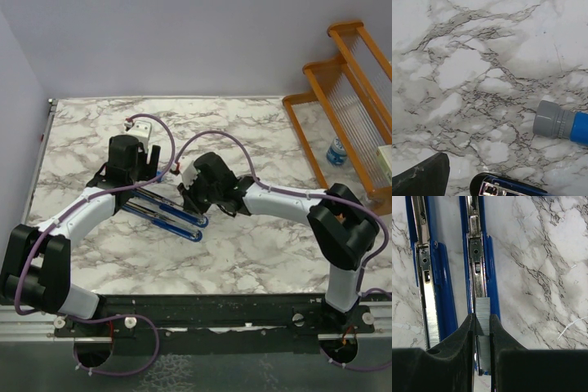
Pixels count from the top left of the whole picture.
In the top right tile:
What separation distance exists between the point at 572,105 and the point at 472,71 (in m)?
0.110

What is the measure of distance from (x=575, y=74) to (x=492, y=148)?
110 millimetres

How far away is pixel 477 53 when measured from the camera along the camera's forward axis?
305mm

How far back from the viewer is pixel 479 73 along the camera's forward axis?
0.979 ft

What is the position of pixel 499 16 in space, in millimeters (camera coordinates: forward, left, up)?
(309, -11, 87)

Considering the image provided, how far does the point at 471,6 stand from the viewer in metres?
0.322

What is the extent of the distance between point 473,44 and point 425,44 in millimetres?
56

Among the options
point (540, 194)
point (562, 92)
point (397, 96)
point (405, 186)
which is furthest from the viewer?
point (397, 96)

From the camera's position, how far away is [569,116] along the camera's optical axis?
234 millimetres

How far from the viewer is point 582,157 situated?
0.247 meters

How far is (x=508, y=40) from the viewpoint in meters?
0.298

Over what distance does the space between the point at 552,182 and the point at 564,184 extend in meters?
0.011

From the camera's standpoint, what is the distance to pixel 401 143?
0.994ft

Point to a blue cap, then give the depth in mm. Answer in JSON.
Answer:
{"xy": [571, 125], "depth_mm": 231}

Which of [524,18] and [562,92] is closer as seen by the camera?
[562,92]

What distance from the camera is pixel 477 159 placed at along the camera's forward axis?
27.5 centimetres

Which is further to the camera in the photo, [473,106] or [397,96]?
[397,96]

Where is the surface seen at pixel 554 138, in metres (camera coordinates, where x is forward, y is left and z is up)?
(0.245, -0.059, -0.037)
